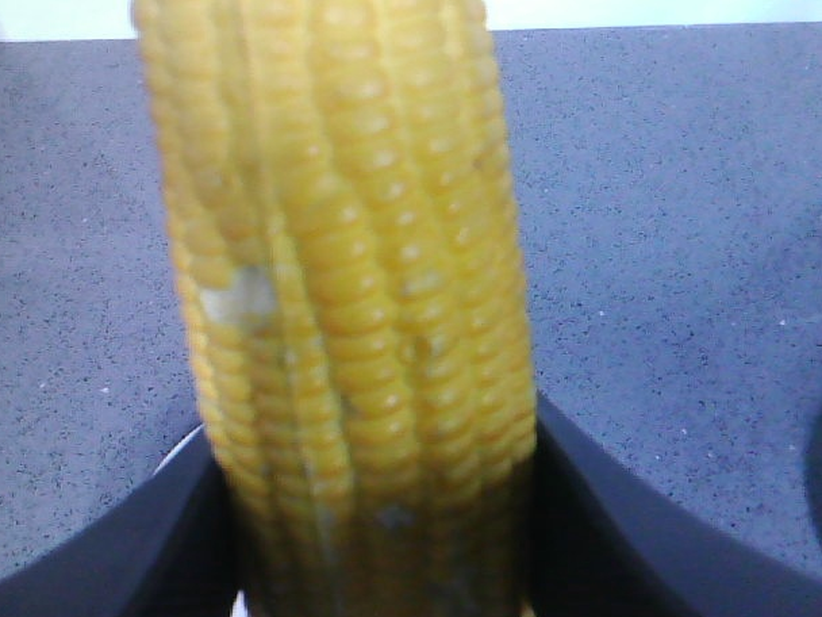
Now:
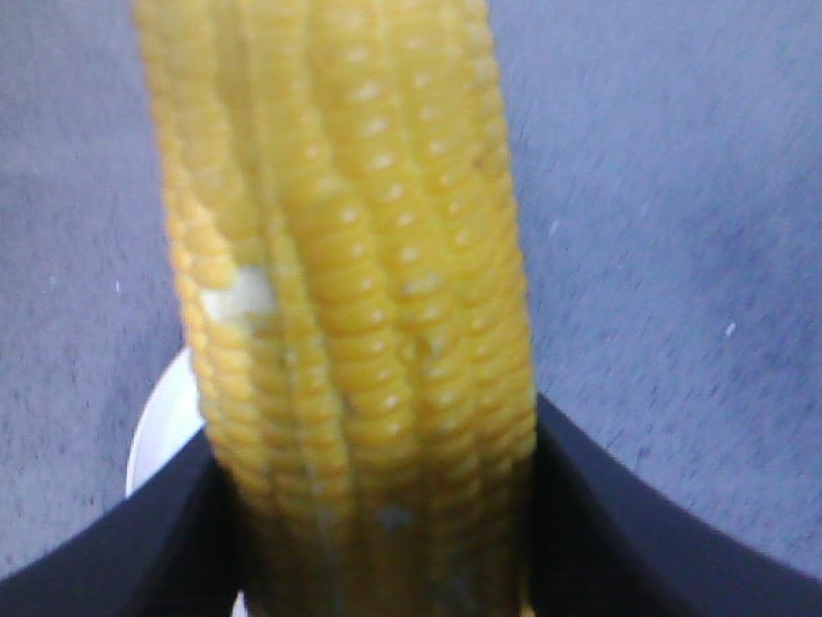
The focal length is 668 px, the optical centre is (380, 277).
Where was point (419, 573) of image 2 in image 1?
moved
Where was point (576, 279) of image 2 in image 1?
hidden
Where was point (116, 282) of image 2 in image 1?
[105, 384]
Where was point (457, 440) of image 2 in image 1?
moved
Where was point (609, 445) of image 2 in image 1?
hidden
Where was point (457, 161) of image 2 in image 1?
moved
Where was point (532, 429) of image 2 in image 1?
on the gripper
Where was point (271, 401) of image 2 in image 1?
moved
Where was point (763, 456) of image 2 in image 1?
hidden
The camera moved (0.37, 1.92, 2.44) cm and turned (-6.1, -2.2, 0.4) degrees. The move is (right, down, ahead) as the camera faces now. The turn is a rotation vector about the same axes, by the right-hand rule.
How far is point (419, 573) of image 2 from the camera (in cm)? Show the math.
In image 1: it moved, so can't triangulate
Estimated depth ≈ 9.3 cm
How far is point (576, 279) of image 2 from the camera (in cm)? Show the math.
In image 1: hidden, so can't triangulate
Estimated depth ≈ 37.2 cm
